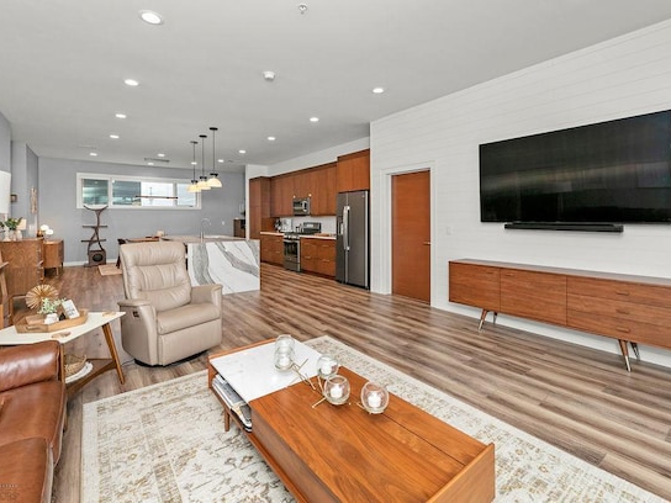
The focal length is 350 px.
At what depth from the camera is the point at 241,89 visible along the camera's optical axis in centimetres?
438

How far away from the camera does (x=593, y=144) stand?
10.9ft

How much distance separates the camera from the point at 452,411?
2.32 metres

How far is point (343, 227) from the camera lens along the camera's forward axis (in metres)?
6.72

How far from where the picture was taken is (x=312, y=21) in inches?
115

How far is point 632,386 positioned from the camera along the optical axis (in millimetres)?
2650

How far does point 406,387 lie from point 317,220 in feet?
21.2

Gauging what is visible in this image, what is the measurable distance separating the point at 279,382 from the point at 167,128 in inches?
228

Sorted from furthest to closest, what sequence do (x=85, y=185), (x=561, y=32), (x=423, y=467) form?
(x=85, y=185) > (x=561, y=32) > (x=423, y=467)

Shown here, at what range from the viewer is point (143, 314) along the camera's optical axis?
2886mm

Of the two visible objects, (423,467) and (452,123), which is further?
(452,123)

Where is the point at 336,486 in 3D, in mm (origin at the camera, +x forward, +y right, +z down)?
(1193, 2, 796)

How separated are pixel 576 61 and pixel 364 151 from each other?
3402mm

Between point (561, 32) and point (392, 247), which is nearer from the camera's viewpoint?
point (561, 32)

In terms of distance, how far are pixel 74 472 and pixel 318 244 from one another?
6069mm

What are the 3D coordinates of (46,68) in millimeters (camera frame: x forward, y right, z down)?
(3773, -3072, -1947)

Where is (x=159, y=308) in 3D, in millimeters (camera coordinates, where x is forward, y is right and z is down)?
(3340, -1658, 540)

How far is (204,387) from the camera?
8.72 feet

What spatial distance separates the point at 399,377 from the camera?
2804 mm

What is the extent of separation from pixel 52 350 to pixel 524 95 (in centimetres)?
470

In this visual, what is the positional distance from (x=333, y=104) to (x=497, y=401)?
13.7ft

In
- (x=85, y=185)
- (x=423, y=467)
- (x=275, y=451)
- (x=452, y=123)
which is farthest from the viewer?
(x=85, y=185)

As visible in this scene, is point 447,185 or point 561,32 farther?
point 447,185
